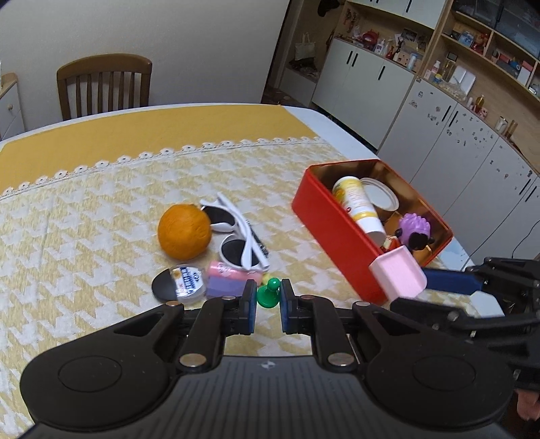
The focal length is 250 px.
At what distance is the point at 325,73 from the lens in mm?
2228

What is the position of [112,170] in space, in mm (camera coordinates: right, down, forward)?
(-220, -78, 304)

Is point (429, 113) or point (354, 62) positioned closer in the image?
point (429, 113)

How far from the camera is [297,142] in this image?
0.48 m

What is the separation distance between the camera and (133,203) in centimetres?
27.6

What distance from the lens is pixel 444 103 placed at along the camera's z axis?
54.35 inches

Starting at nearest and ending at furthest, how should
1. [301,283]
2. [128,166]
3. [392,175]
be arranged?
1. [301,283]
2. [128,166]
3. [392,175]

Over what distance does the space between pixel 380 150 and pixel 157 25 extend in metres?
1.95

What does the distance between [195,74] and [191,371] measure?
4.167 ft

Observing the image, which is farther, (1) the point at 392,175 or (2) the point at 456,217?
(2) the point at 456,217

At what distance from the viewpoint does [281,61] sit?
2631 mm

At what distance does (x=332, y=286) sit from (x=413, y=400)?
23.4 cm

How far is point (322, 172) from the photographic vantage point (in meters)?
0.33

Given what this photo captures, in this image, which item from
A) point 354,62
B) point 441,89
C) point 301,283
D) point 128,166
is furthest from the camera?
point 354,62

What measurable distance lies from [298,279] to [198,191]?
16.7cm

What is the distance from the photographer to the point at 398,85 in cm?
165.4

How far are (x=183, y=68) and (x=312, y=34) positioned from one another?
2.30 metres

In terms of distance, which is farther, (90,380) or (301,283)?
(301,283)

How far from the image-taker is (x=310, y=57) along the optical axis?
256.7 cm

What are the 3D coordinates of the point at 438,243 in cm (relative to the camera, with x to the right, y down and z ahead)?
(26.4, 2.8, 32.4)

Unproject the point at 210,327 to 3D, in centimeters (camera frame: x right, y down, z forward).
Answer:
(-1.9, 3.4, 7.8)

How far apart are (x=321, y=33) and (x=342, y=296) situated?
3.15 m

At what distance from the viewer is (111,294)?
19.8 centimetres
